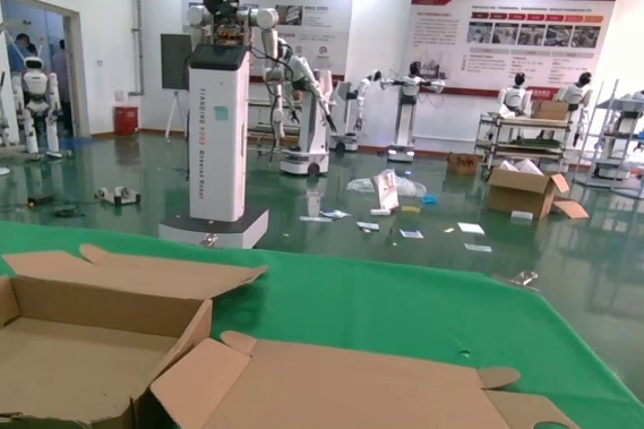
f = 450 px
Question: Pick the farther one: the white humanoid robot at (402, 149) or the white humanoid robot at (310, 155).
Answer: the white humanoid robot at (402, 149)

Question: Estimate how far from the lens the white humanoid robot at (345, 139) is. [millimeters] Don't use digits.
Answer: seven thousand twenty-two millimetres

